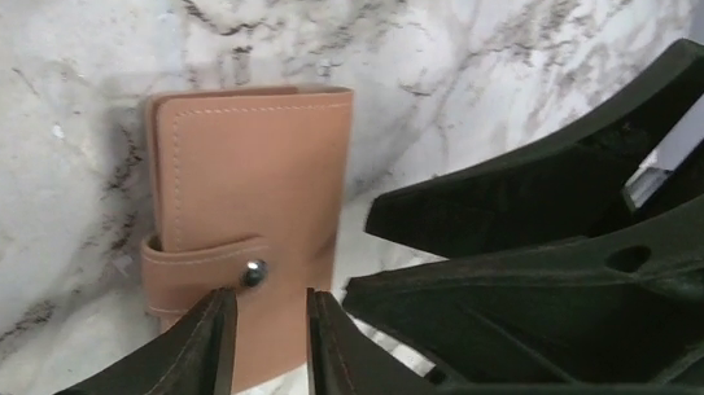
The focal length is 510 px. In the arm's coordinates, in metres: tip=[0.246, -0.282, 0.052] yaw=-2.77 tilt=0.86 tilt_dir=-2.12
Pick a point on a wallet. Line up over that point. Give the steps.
Wallet: pixel (246, 161)
Where the gripper would land: (234, 281)
Error right in the picture ≈ 0.006 m
Error up in the picture ≈ 0.038 m
Picture right, in the arm's axes = (cos(yaw), sin(yaw)) = (cos(-2.77), sin(-2.77)) = (-0.932, -0.363)
Picture up, in the arm's axes = (-sin(yaw), cos(yaw)) = (0.363, -0.932)
Move = error right · picture right + error up · picture up = 0.006 · (-0.932, -0.363) + 0.038 · (0.363, -0.932) = (0.008, -0.038) m
Goal = tip + move = (0.246, -0.282) + (0.008, -0.038) = (0.254, -0.320) m
Length of the move = √(0.008² + (-0.038)²) = 0.039 m
Lined up before moving (within 0.02 m)? 0.039 ≥ 0.02, so no
